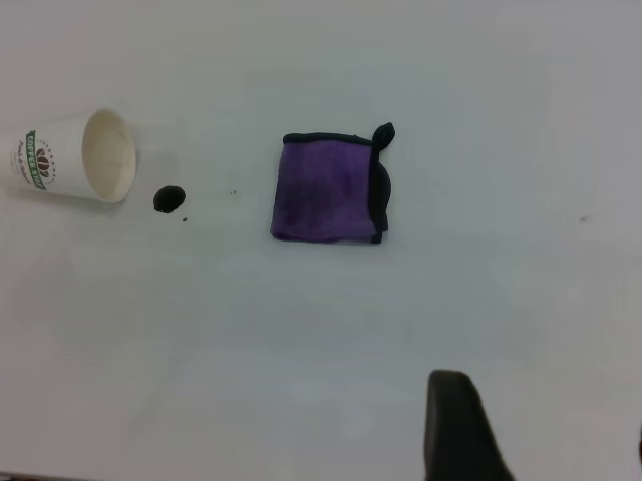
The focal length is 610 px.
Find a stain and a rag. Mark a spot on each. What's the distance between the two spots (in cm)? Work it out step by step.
Stain: at (169, 198), depth ≈ 61.0 cm
Rag: at (328, 189), depth ≈ 58.6 cm
Gap in the image plane ≈ 15.9 cm
Depth gap = 61.0 − 58.6 = 2.4 cm
Straight-line distance = √(gap in the image plane² + depth gap²) = √(15.9² + 2.4²) = 16.1 cm
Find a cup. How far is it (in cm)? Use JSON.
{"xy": [75, 155], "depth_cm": 56.0}
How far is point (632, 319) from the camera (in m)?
0.51
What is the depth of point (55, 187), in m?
0.58
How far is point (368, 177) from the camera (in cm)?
59.2
